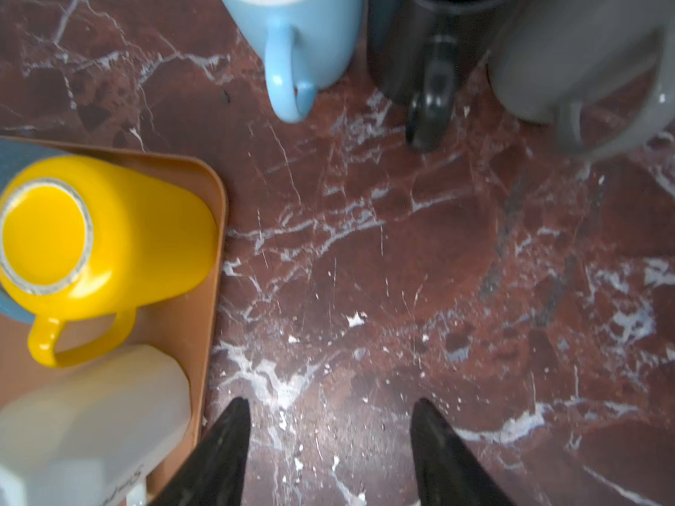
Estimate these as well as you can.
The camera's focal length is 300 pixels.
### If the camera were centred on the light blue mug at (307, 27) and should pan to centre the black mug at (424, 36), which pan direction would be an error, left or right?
left

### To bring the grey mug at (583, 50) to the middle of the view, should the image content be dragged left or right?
left

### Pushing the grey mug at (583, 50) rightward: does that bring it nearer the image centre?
no

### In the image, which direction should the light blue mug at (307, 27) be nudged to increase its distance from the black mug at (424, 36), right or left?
left

